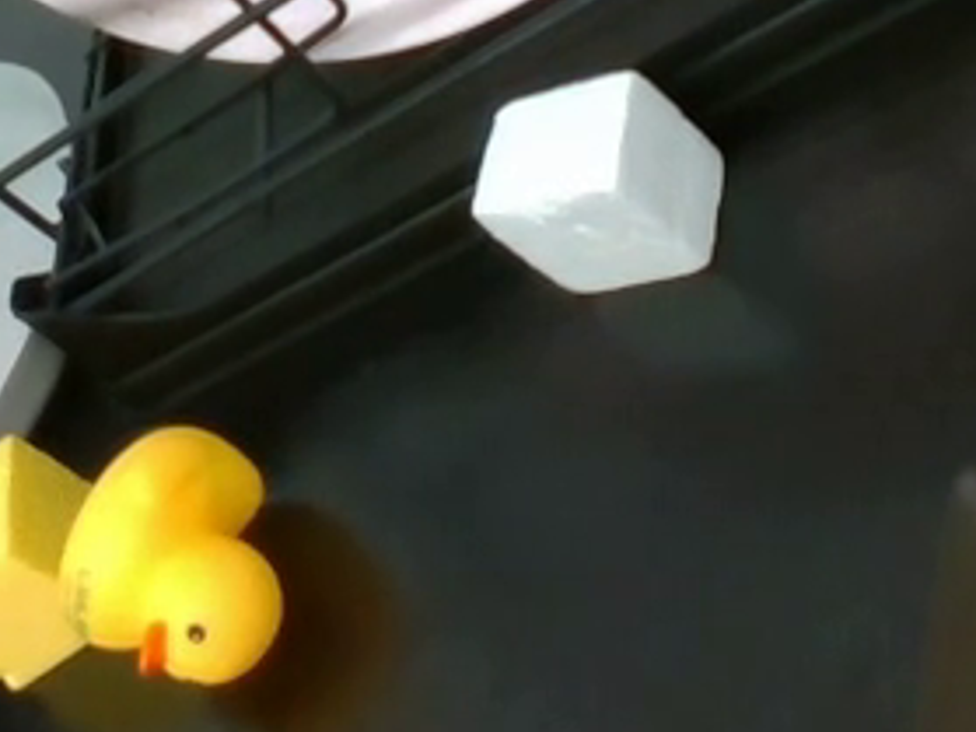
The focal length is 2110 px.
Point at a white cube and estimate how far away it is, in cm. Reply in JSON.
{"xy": [596, 183], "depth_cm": 40.6}
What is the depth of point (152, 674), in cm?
45.8
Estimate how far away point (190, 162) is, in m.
0.53
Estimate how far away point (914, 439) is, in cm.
36.2
